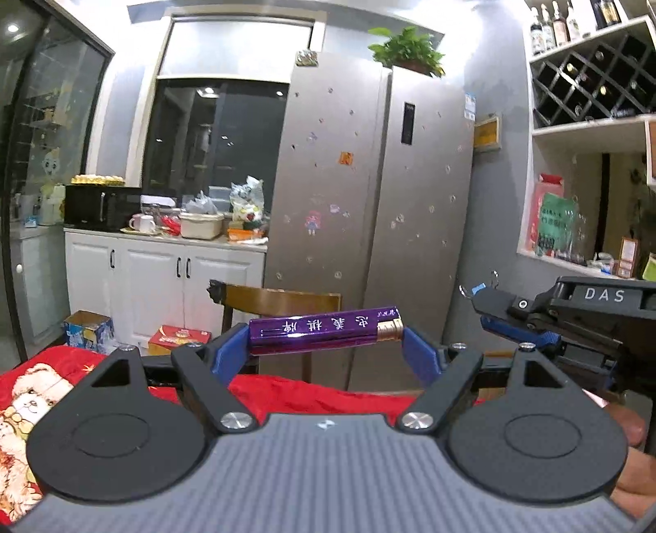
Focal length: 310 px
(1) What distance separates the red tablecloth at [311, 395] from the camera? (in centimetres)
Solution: 47.1 centimetres, roughly.
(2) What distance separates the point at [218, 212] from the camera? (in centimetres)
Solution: 177.7 centimetres, roughly.
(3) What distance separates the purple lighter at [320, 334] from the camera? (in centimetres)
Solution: 14.7 centimetres, roughly.
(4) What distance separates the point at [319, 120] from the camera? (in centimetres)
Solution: 122.7 centimetres, roughly.
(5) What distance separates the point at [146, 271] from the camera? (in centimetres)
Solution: 157.1 centimetres, roughly.
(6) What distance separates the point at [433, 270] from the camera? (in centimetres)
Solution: 143.7 centimetres, roughly.
